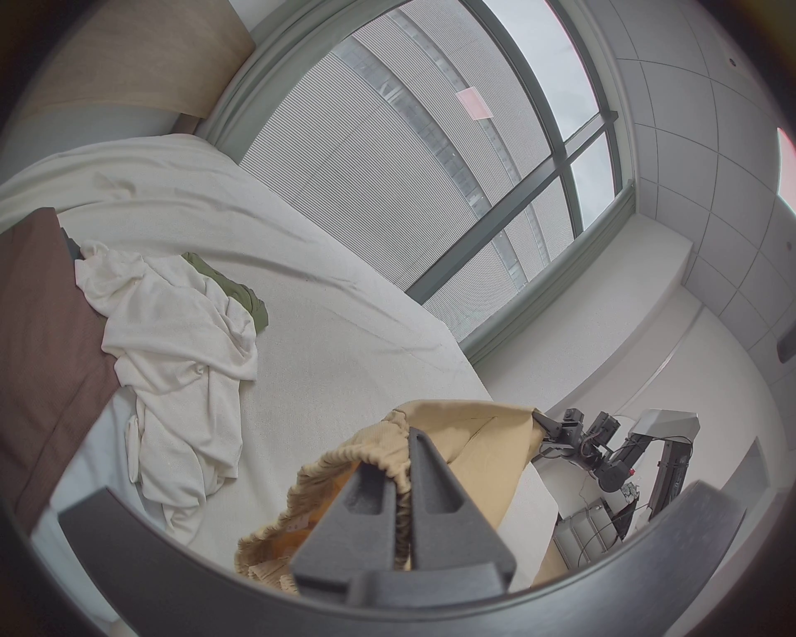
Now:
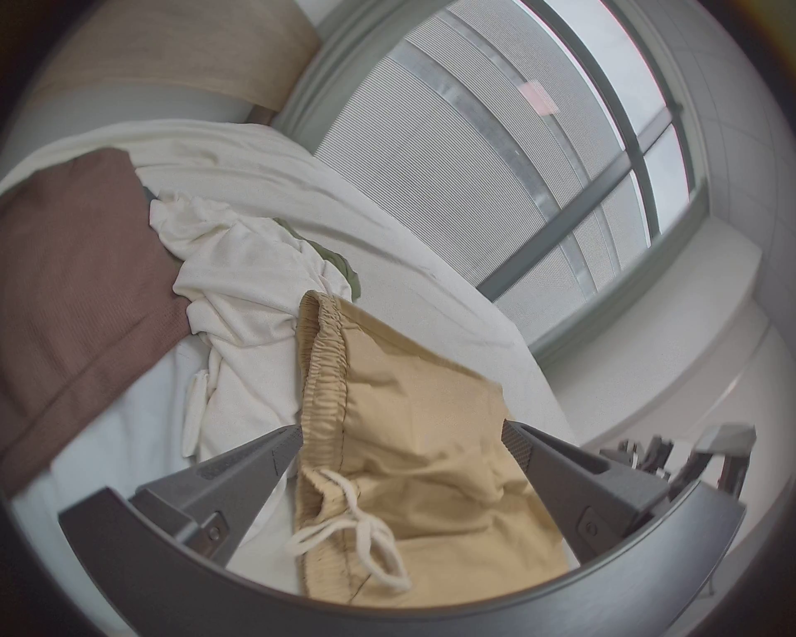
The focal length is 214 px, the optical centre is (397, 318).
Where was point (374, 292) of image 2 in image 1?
[284, 317]
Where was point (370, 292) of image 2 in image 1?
[279, 318]
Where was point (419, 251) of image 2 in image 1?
[342, 262]
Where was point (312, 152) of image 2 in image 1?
[237, 161]
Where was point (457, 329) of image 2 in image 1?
[374, 340]
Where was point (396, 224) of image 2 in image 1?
[320, 236]
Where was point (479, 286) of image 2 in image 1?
[409, 289]
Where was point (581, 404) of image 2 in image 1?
[515, 392]
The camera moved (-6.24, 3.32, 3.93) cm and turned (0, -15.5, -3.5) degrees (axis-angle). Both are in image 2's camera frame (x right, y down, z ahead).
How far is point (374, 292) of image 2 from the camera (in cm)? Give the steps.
Match in image 1: (284, 317)
Lens distortion: too large to triangulate
Depth ~ 37.8 cm
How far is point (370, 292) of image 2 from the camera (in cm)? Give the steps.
Match in image 1: (279, 318)
Lens distortion: too large to triangulate
Depth ~ 36.7 cm
